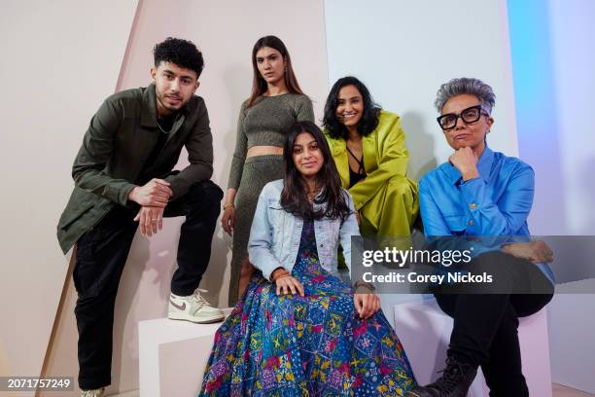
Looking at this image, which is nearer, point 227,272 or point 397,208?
point 397,208

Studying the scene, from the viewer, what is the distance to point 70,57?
6.81ft

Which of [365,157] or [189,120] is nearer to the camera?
[189,120]

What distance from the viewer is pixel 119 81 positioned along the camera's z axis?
2227 millimetres

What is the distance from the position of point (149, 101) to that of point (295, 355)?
4.00 feet

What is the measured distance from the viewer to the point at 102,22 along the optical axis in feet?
7.11

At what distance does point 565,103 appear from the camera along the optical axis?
2201mm

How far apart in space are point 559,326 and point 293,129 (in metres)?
1.82

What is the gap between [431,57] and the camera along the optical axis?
97.7 inches

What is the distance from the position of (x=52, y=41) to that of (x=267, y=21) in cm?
142

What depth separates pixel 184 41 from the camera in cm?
181

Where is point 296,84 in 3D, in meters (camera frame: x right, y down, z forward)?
(-0.01, -0.65, 2.34)

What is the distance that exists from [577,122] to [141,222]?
7.20ft

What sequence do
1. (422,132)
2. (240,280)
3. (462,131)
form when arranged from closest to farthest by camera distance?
(462,131)
(240,280)
(422,132)

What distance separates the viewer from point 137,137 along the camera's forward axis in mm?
1771

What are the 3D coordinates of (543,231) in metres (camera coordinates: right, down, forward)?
(1.38, 0.18, 2.29)

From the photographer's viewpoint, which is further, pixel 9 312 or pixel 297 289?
pixel 9 312

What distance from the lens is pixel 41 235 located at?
198 centimetres

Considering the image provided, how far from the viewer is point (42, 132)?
2.00 meters

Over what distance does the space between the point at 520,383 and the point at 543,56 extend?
6.03 feet

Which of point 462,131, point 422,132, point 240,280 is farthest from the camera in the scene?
point 422,132

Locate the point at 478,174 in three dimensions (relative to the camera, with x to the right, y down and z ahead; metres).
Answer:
(0.72, -0.09, 1.63)

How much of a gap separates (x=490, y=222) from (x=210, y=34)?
2.02 meters
